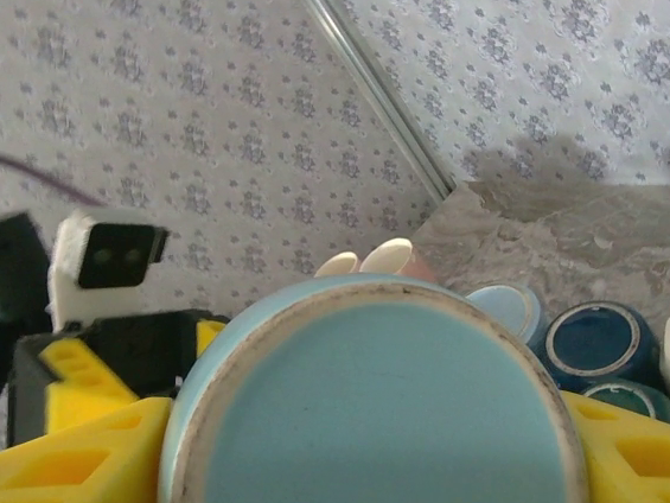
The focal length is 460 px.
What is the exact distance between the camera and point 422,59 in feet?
2.252

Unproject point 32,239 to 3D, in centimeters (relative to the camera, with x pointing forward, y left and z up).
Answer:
(30.4, 19.6, 0.8)

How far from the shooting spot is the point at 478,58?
1.993 ft

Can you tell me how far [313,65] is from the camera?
0.750m

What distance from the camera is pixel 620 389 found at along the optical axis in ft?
0.953

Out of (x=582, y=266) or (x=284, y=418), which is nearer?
(x=284, y=418)

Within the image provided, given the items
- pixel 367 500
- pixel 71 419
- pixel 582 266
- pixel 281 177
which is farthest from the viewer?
pixel 281 177

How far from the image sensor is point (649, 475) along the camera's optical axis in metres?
0.060

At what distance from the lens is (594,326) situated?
36.6 cm

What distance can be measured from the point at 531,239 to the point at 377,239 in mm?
298

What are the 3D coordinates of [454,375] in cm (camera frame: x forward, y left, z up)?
(6.7, -1.8, -1.8)

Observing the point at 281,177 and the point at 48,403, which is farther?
the point at 281,177

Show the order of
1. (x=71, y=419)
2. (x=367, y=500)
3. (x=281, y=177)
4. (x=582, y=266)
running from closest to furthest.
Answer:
(x=367, y=500), (x=71, y=419), (x=582, y=266), (x=281, y=177)

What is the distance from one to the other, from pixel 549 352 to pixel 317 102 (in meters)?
0.548

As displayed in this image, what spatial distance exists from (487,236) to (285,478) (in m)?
0.669

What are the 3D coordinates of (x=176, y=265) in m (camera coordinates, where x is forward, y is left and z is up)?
(0.694, 0.235, -0.020)

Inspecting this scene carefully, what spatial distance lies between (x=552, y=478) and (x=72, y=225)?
25.8cm

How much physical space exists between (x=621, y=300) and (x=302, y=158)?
502mm

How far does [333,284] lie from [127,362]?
0.812 ft

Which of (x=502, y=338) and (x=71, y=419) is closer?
(x=502, y=338)

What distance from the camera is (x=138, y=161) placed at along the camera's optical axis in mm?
652

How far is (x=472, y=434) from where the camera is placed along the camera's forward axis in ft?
0.216

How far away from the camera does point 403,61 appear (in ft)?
2.354
